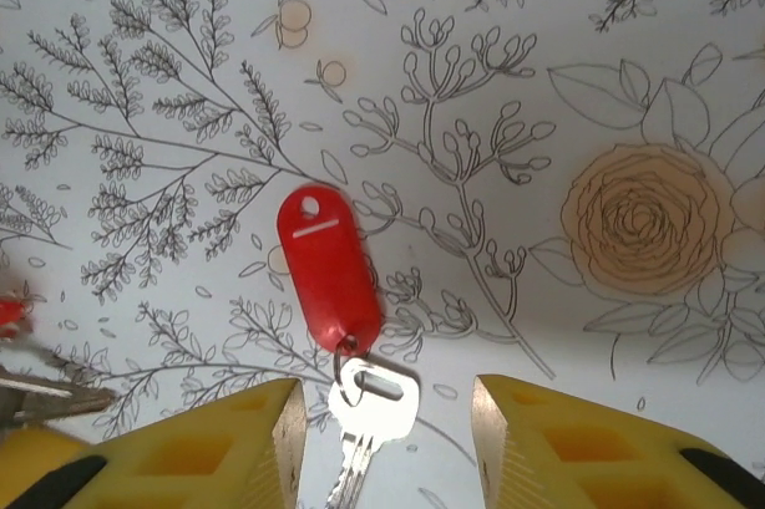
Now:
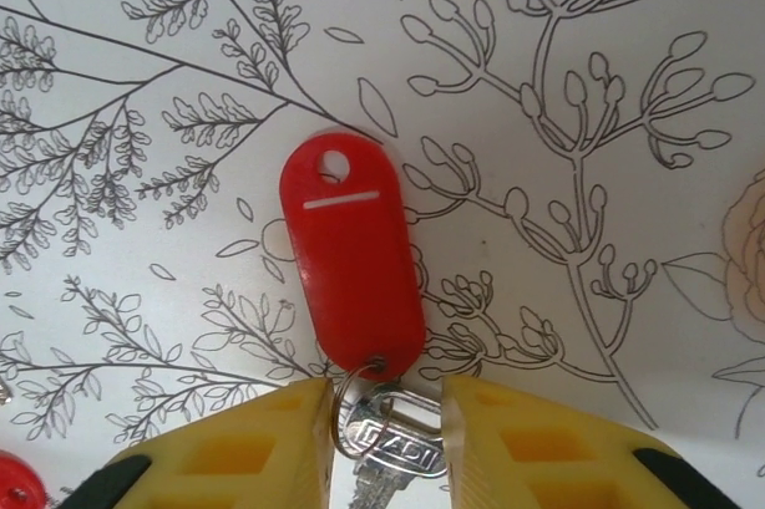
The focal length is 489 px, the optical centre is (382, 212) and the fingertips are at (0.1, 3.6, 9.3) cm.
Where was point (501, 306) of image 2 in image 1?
[428, 292]
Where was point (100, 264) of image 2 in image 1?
[162, 291]
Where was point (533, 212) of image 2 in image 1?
[438, 222]
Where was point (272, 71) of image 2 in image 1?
[270, 152]
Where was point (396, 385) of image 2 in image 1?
[364, 362]
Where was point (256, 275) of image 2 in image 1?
[264, 287]
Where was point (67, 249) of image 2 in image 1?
[142, 282]
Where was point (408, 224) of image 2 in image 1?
[360, 240]
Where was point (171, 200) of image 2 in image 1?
[209, 241]
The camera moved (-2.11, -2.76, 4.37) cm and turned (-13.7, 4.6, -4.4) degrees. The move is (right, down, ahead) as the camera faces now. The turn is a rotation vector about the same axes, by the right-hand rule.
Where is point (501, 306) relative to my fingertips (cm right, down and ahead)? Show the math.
Match in image 1: (428, 292)
Lens distortion: small
Without the rotation = (428, 292) rotated by (13.7, -4.6, 4.4) degrees = (386, 176)
Parallax in y = 176 - 306 = -130 px
Pixels from centre = 176 - 212 = -36 px
Depth = (focal length × move down - pixels from centre × move ahead) / parallax = (489 × (-2.76) - (-36) × 4.37) / (-130) = (-1349.64 - (-157.32)) / (-130) = -1192.32 / (-130) = 9.2 cm
Right of the camera = (x - centre x) × depth / focal length = (501 - 382) × 9.2 / 489 = 2.2 cm
Down from the camera = (y - centre y) × depth / focal length = (306 - 212) × 9.2 / 489 = 1.8 cm
Offset = (right, down, depth) - fingertips = (2.2, 1.8, 9.2) - (0.1, 3.6, 9.3) = (2.1, -1.8, -0.1) cm
Between the fingers? maybe
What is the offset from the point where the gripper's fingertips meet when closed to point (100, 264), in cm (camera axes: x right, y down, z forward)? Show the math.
Match in image 1: (162, 291)
Lens distortion: small
Without the rotation = (162, 291) rotated by (13.7, -4.6, 4.4) degrees = (113, 155)
Parallax in y = 155 - 264 = -109 px
Pixels from centre = 155 - 212 = -57 px
Depth = (focal length × move down - pixels from centre × move ahead) / parallax = (489 × (-2.76) - (-57) × 4.37) / (-109) = (-1349.64 - (-249.09)) / (-109) = -1100.55 / (-109) = 10.1 cm
Right of the camera = (x - centre x) × depth / focal length = (100 - 382) × 10.1 / 489 = -5.8 cm
Down from the camera = (y - centre y) × depth / focal length = (264 - 212) × 10.1 / 489 = 1.1 cm
Offset = (right, down, depth) - fingertips = (-5.8, 1.1, 10.1) - (0.1, 3.6, 9.3) = (-5.9, -2.5, 0.8) cm
Between the fingers? no
